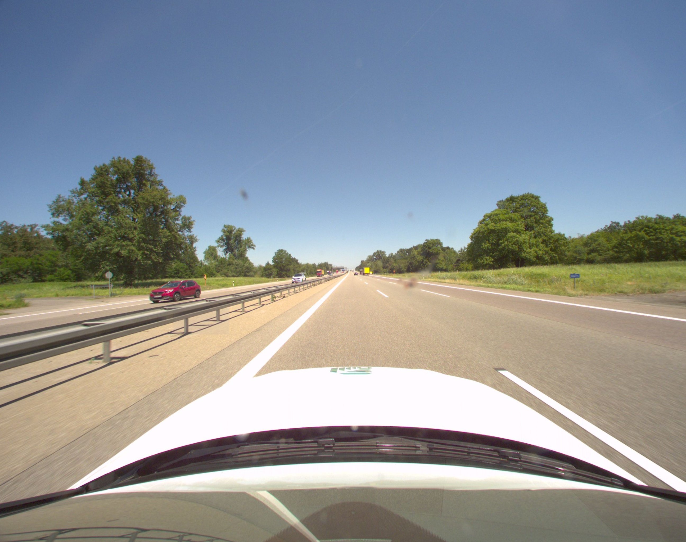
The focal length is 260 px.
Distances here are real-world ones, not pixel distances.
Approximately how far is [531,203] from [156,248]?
241 feet

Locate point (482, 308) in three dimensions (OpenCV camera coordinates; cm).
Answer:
(549, 155, 1044)

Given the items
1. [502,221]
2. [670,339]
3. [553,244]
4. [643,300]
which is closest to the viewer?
[670,339]

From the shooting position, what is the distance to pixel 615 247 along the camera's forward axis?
253 feet

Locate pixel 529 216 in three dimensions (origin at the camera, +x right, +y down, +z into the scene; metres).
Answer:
(37.28, -10.81, 52.60)

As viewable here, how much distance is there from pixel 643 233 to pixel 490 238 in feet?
190

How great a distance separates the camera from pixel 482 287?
22720mm

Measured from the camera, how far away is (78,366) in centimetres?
450

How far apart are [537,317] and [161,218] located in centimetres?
6275

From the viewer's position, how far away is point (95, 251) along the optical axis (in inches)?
1470

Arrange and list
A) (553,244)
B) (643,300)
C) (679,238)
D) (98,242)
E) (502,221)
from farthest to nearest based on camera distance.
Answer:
(679,238), (553,244), (502,221), (98,242), (643,300)

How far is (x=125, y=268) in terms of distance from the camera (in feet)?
142

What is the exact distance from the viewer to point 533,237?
48.9 meters

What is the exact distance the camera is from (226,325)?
7.64 m

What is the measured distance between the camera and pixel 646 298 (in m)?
12.9

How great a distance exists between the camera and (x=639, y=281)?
17889 millimetres

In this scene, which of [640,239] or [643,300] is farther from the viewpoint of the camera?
[640,239]

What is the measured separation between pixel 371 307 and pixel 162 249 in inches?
1961

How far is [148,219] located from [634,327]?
2147 inches

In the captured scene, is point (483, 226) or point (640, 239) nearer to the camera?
point (483, 226)

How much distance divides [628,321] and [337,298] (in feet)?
38.2

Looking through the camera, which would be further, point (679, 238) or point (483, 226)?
point (679, 238)

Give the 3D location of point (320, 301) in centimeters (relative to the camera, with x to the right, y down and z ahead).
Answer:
(-149, 172, 1416)
